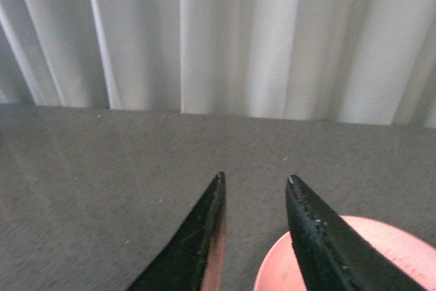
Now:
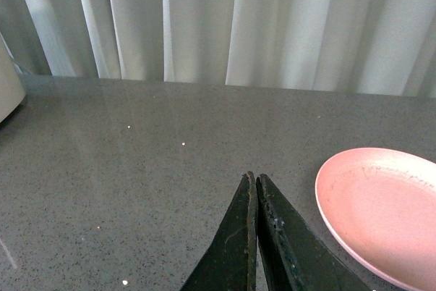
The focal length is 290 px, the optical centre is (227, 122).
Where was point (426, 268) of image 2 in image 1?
out of view
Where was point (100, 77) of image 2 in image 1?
[37, 104]
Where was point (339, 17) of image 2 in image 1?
[310, 35]
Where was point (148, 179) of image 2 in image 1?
[41, 263]
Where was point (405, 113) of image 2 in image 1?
[394, 151]
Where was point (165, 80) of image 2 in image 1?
[112, 108]
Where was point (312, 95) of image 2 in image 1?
[283, 126]
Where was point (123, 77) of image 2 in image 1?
[63, 105]
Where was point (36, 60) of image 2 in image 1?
out of view
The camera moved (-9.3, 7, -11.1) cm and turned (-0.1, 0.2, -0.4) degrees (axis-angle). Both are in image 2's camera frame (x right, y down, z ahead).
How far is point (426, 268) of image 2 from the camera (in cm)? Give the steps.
Same point in image 1: out of view, so can't triangulate
Estimated depth ≈ 31.2 cm
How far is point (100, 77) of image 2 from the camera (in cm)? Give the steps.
Same point in image 1: (37, 104)
Lens distortion: small
Without the rotation = (37, 104) rotated by (0.1, -0.2, 0.4) degrees = (36, 102)
Parallax in x = 36 - 100 = -64 px
Pixels from centre = 36 - 227 = -191 px
Depth = (focal length × move right - pixels from centre × move ahead) / parallax = (290 × (-9.3) - (-191) × (-11.1)) / (-64) = (-2697 - 2120.1) / (-64) = -4817.1 / (-64) = 75.3 cm
